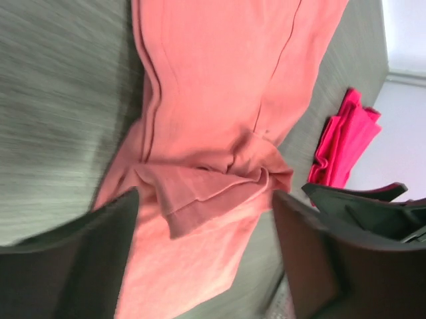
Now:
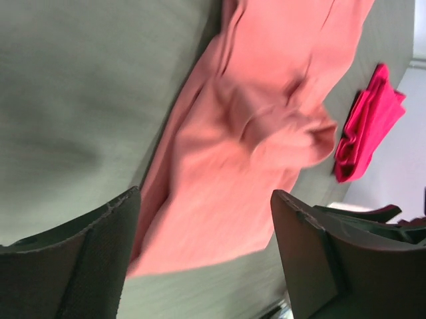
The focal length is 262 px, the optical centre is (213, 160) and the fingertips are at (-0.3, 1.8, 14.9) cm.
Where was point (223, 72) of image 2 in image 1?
[149, 155]
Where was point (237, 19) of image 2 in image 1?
[156, 107]
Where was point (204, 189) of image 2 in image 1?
[144, 259]
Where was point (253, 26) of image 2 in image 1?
[179, 105]
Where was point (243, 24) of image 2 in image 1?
[163, 108]
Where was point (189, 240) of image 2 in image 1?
[130, 311]
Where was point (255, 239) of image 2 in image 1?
[215, 285]
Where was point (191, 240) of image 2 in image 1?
[132, 310]
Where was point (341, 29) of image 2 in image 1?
[294, 75]
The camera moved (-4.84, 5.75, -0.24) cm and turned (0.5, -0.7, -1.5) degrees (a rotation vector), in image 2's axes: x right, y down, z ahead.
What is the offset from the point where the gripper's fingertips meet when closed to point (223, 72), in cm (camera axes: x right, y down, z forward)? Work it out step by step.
Match in image 1: (149, 155)
Lens distortion: small
Corrected for the turn = (149, 155) rotated by (-0.5, 0.7, 1.5) degrees = (153, 156)
Shift in y = 156 - 72 = 84 px
Pixels from centre = 156 - 160 = -4 px
Depth = (focal length · move down - pixels from centre · move ahead) / shift = (262 · 5.75 - (-4) · (-0.24)) / 84 = (1506.5 - 0.96) / 84 = 1505.54 / 84 = 17.9 cm
Right of the camera = (x - centre x) · depth / focal length = (223 - 213) · 17.9 / 262 = 0.7 cm
Down from the camera = (y - centre y) · depth / focal length = (72 - 160) · 17.9 / 262 = -6.0 cm
From the fingertips = (right, down, depth) - fingertips = (0.7, -6.0, 17.9) - (-0.3, 1.8, 14.9) = (1.0, -7.8, 3.0) cm
Between the fingers? no
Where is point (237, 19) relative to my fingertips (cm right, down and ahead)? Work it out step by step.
Match in image 1: (156, 107)
Lens distortion: small
Corrected for the turn = (156, 107) rotated by (-0.5, 0.7, 1.5) degrees = (161, 108)
Shift in y = 108 - 19 = 89 px
Pixels from centre = 108 - 160 = -52 px
Depth = (focal length · move down - pixels from centre · move ahead) / shift = (262 · 5.75 - (-52) · (-0.24)) / 89 = (1506.5 - 12.48) / 89 = 1494.02 / 89 = 16.8 cm
Right of the camera = (x - centre x) · depth / focal length = (237 - 213) · 16.8 / 262 = 1.5 cm
Down from the camera = (y - centre y) · depth / focal length = (19 - 160) · 16.8 / 262 = -9.0 cm
From the fingertips = (right, down, depth) - fingertips = (1.5, -9.0, 16.8) - (-0.3, 1.8, 14.9) = (1.8, -10.8, 1.9) cm
Between the fingers? no
